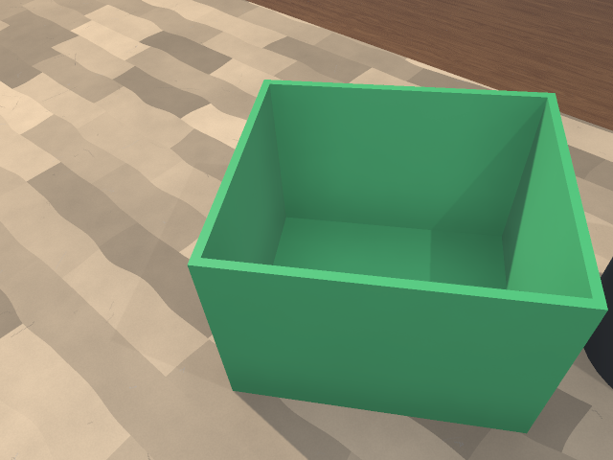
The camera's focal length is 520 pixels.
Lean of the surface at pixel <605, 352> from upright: 0 deg
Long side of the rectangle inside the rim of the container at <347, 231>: 0.136 meters
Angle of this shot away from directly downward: 42 deg
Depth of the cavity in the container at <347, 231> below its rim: 0.100 meters
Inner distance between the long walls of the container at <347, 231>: 0.116 meters
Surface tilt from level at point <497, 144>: 90 deg
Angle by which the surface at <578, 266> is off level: 90 deg
